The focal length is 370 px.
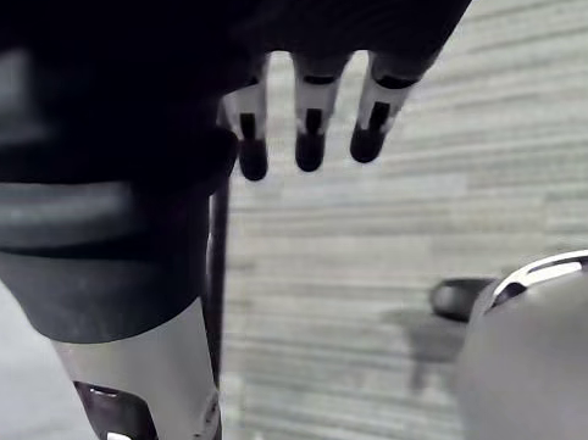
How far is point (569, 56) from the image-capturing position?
0.50m

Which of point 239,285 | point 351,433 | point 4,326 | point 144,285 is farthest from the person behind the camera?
point 239,285

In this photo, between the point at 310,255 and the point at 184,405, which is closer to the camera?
the point at 184,405

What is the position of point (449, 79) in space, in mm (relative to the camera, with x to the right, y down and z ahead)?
(246, -222, 573)

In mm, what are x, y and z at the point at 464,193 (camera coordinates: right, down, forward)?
(251, -41, 530)

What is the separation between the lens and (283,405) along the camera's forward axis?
0.60 metres

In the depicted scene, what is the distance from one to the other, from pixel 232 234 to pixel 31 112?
0.68m

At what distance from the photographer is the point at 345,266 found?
594mm

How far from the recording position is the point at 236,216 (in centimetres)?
72.1

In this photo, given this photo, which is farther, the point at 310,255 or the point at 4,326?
the point at 310,255

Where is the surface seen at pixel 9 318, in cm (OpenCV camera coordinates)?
(-30.7, 10.7, 41.0)

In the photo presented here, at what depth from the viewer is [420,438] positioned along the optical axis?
49.0 centimetres

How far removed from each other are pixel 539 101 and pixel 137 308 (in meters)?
0.61

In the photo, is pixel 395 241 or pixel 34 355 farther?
pixel 395 241

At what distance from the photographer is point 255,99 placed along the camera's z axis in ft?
0.39

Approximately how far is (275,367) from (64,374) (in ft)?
0.99

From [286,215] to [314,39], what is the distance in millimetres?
599

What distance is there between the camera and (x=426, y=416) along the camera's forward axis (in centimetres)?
49.2

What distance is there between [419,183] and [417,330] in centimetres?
22.3

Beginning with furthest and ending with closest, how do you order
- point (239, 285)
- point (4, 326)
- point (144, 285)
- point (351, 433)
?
point (239, 285) > point (351, 433) > point (4, 326) > point (144, 285)

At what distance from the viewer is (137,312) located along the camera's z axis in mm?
64

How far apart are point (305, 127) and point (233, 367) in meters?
0.61

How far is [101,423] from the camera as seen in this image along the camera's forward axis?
73 millimetres
